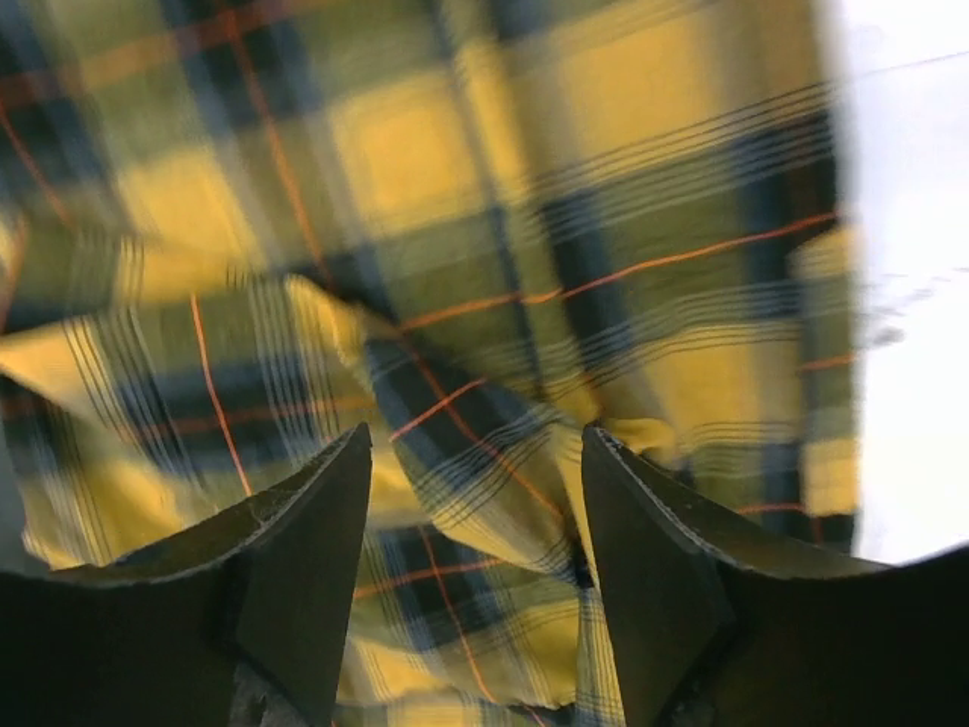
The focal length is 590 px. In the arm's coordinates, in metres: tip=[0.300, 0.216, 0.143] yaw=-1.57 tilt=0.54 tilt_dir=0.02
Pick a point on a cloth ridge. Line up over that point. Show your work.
Cloth ridge: at (471, 439)
Where the gripper would land: (480, 324)
Error right in the picture ≈ -0.003 m
Error up in the picture ≈ -0.039 m
Picture right, in the arm's axes = (cos(yaw), sin(yaw)) = (cos(-1.57), sin(-1.57)) = (0.001, -1.000)
Picture up, in the arm's axes = (-sin(yaw), cos(yaw)) = (1.000, 0.001)
Move = error right × picture right + error up × picture up = -0.003 × (0.001, -1.000) + (-0.039) × (1.000, 0.001) = (-0.039, 0.003) m
New position = tip + move = (0.300, 0.216) + (-0.039, 0.003) = (0.261, 0.219) m
Distance to move = √((-0.039)² + 0.003²) = 0.039 m
Lined up to begin with (within 0.02 m)? 0.039 ≥ 0.02, so no
